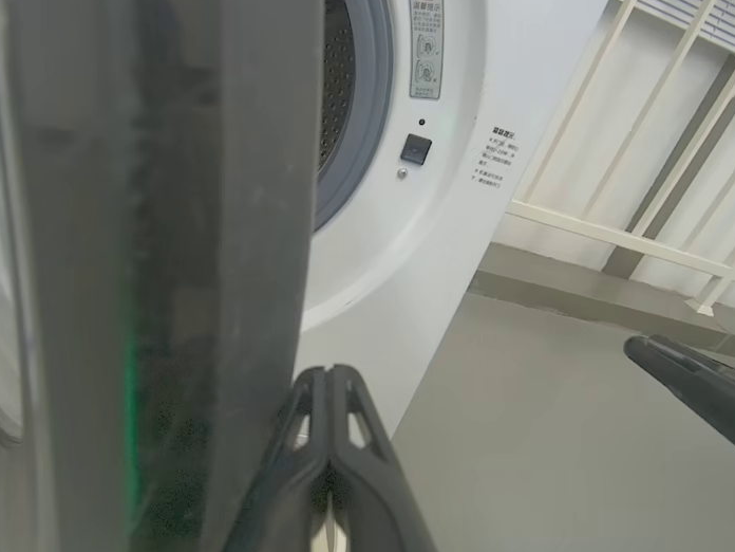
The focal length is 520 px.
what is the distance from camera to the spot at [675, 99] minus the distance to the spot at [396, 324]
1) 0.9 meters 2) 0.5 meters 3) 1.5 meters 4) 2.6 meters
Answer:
1
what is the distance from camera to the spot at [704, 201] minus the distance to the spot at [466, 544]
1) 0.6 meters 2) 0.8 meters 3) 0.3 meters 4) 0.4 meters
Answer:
2
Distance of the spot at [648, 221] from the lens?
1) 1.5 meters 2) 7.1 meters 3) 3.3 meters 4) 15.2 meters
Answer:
1
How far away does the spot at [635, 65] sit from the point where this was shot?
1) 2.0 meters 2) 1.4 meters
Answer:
2
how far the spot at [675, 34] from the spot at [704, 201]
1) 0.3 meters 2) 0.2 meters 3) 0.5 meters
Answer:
3
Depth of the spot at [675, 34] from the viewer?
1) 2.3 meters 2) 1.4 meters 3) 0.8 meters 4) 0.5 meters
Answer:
2
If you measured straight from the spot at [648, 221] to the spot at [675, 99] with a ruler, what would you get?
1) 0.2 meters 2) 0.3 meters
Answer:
2
